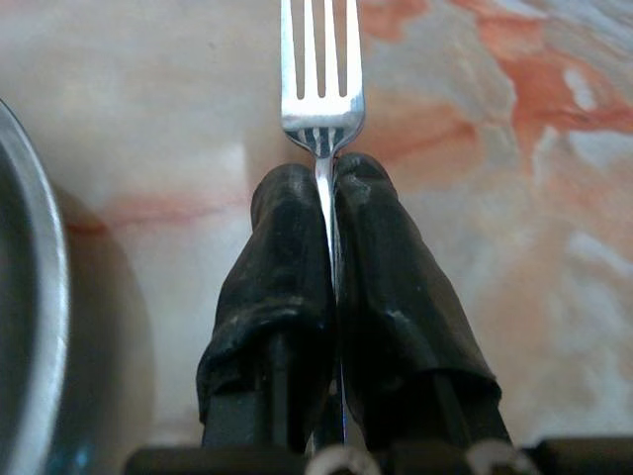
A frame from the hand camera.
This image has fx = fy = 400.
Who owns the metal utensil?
The photo doesn't show who owns it, so I can't tell.

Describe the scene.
Two black gripper fingers hold a silver fork upright in the frame, with its tines toward the top. Behind it is a marbled surface in cream, grey and reddish-orange. Part of a round, metallic-rimmed object is visible at the left edge.

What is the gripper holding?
A silver fork.

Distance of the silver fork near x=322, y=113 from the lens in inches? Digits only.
4.5

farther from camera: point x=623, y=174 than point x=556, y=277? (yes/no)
Yes.

